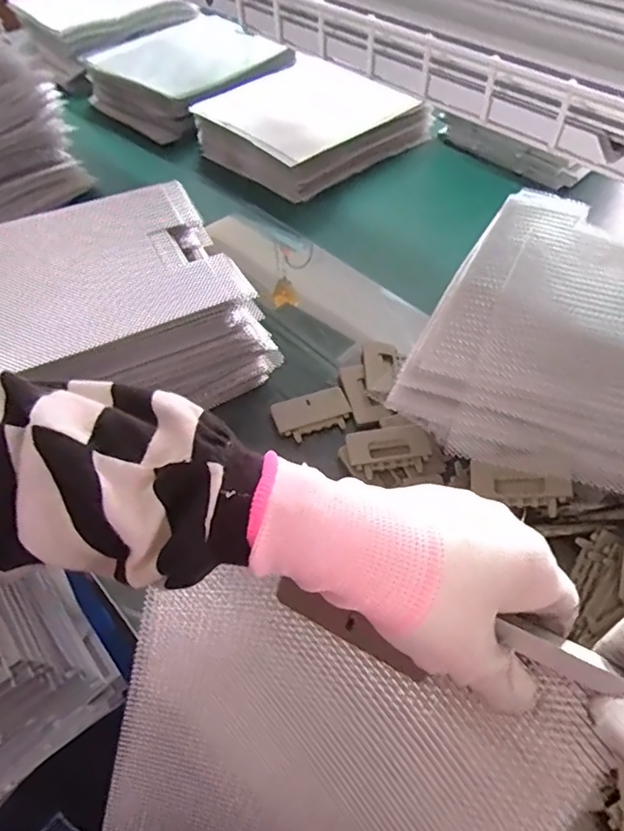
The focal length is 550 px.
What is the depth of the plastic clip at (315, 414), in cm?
62.0
